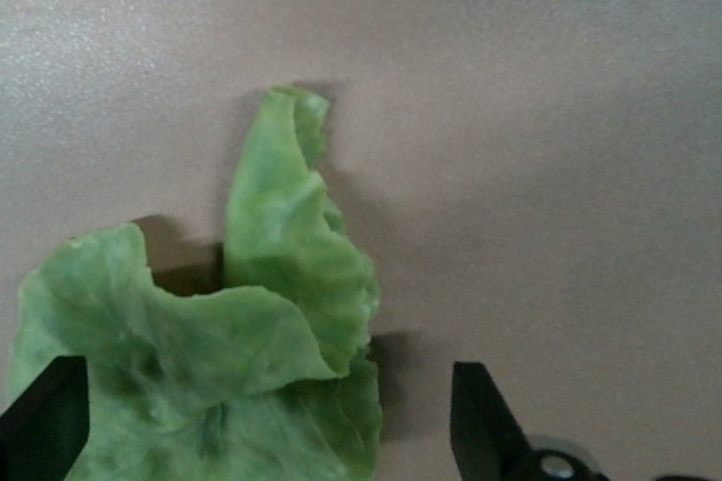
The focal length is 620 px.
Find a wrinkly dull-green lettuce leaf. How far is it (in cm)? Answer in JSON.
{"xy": [235, 394], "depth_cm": 15.0}
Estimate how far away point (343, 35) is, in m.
0.149
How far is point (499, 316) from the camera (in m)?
0.164
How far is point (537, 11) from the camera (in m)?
0.147
